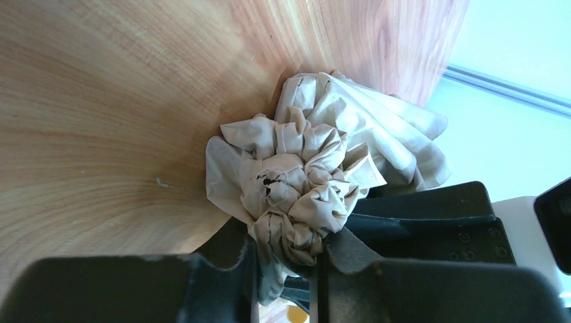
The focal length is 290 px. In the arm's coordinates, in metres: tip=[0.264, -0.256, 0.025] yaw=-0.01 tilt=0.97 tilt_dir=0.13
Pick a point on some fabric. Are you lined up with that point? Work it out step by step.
Fabric: pixel (296, 164)
Spot straight below the gripper: (255, 180)
Gap right in the picture ≈ -0.011 m (measured in the arm's xy plane; from this camera angle, the point appears right of the landing spot)
Gap up in the picture ≈ 0.040 m
Picture right, in the arm's axes = (cos(yaw), sin(yaw)) = (cos(-0.01), sin(-0.01)) = (1.000, -0.010)
Picture up, in the arm's axes = (-sin(yaw), cos(yaw)) = (0.010, 1.000)
Move = gap right * picture right + gap up * picture up = -0.011 * (1.000, -0.010) + 0.040 * (0.010, 1.000) = (-0.011, 0.040) m
Target = tip + move = (0.264, -0.256) + (-0.011, 0.040) = (0.253, -0.216) m
Distance to move = sqrt((-0.011)^2 + 0.040^2) = 0.041 m
Lined up (within 0.02 m)? 0.041 >= 0.02, so no
